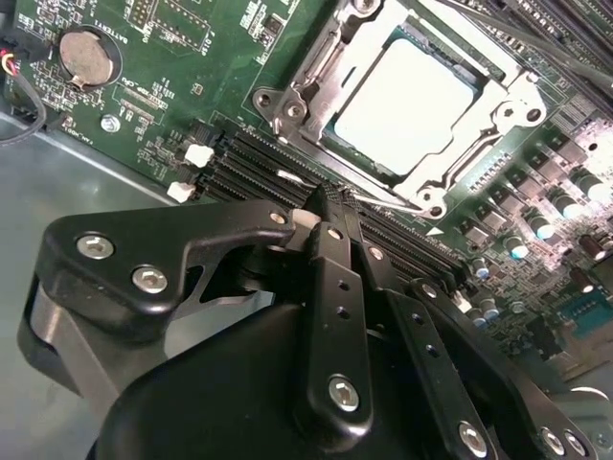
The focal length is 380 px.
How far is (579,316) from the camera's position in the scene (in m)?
0.21

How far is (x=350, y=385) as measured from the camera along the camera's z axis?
0.212 feet

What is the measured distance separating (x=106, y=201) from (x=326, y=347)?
5.18 inches

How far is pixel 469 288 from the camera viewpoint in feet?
0.62

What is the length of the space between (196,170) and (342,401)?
0.12 metres

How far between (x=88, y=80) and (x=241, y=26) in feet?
0.21

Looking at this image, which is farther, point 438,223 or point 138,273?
point 438,223

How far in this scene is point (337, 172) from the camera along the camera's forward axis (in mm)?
172

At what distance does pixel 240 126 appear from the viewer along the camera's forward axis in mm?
163

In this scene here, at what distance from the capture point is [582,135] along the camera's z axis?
15.6cm

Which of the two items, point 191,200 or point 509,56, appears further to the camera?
point 191,200

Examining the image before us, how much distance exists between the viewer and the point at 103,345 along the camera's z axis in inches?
2.59

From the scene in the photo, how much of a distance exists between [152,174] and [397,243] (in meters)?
0.12

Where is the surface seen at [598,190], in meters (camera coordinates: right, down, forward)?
(0.125, -0.016, 0.160)

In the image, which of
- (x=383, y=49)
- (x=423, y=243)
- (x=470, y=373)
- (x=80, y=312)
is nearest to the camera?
(x=80, y=312)

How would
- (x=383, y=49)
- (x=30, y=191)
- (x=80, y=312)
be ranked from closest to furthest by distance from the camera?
1. (x=80, y=312)
2. (x=383, y=49)
3. (x=30, y=191)

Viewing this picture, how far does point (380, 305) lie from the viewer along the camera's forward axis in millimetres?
101

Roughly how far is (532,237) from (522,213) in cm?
1.6

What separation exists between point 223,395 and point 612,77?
6.79 inches

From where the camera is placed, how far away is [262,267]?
0.11 metres

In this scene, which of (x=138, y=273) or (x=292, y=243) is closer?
(x=138, y=273)

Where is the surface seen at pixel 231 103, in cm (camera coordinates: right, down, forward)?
(-3.1, -5.2, 15.8)

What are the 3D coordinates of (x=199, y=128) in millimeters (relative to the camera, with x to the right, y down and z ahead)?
(-40, -38, 146)
